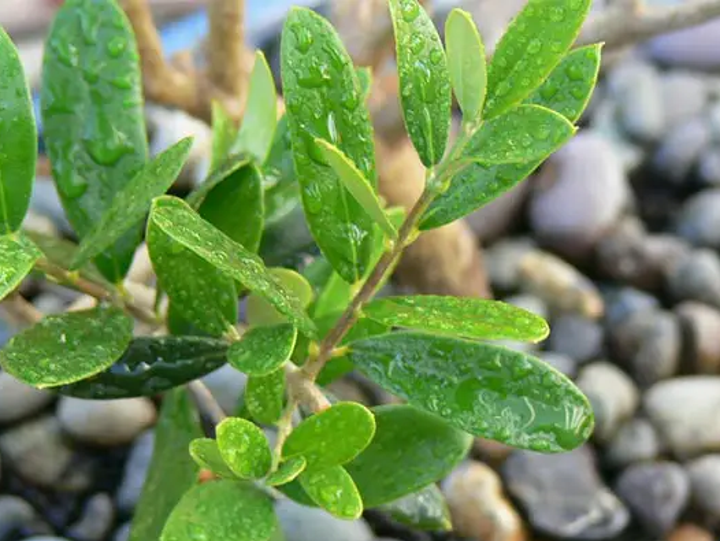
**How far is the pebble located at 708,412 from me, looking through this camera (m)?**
0.299 m

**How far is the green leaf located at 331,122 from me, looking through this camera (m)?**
0.203 m

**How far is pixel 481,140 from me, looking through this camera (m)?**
0.193 m

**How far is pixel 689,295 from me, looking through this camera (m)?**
0.318 m

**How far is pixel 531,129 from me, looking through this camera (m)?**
0.191 m

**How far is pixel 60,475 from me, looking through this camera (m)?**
0.279 m

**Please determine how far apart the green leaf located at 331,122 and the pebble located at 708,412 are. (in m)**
0.118 m

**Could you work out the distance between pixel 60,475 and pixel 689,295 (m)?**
0.113 m

